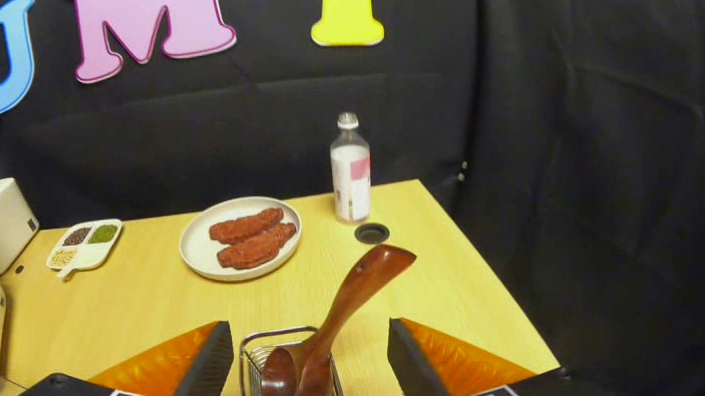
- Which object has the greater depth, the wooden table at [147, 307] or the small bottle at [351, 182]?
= small bottle
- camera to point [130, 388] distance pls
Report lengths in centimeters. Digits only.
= 6.7
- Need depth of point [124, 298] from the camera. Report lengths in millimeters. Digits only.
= 375
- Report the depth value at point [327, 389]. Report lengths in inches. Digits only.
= 7.9
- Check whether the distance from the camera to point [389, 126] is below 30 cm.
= No.
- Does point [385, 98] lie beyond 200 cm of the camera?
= No.
